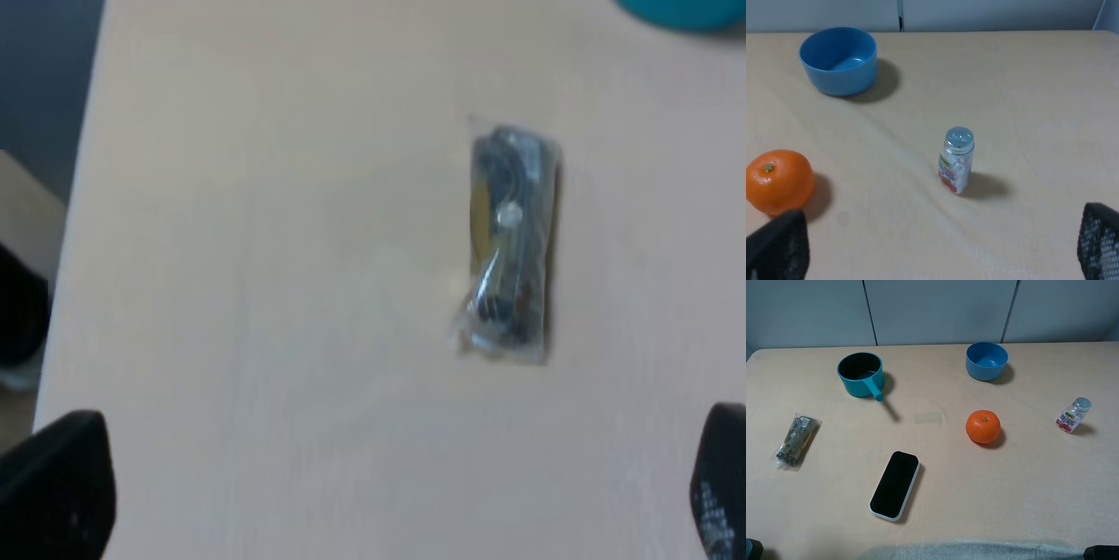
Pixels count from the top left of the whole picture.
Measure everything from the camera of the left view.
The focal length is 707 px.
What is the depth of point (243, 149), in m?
0.427
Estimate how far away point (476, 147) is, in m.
0.372
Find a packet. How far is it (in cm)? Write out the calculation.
Location: (511, 240)
Endpoints: (500, 355), (517, 128)
Size in the image = sqrt((517 - 500)^2 + (355 - 128)^2) = 228 px
Physical size ≈ 11.7 cm
Distance = focal length * physical size / size in the image = 707 * 11.7 / 228 = 36.3 cm
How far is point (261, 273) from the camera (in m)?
0.389
